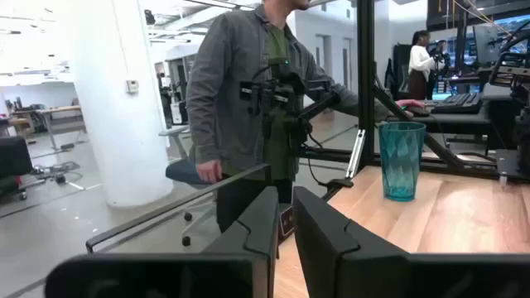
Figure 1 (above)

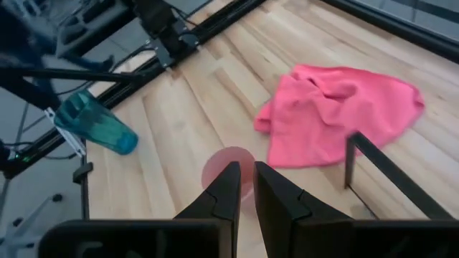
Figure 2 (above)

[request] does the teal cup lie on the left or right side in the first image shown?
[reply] right
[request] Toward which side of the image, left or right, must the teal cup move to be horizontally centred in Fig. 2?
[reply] right
